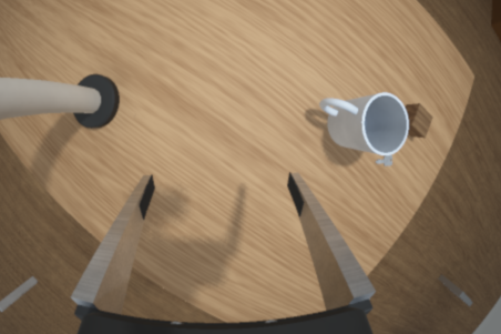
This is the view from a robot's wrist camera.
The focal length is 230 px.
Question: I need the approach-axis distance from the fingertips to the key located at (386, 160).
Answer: 5 in

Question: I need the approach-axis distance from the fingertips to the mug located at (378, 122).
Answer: 5 in

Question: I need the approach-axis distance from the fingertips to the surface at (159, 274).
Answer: 3 in

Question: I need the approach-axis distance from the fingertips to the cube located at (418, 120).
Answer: 5 in

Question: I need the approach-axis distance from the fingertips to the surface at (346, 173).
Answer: 5 in

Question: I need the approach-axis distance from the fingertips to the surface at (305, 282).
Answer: 2 in

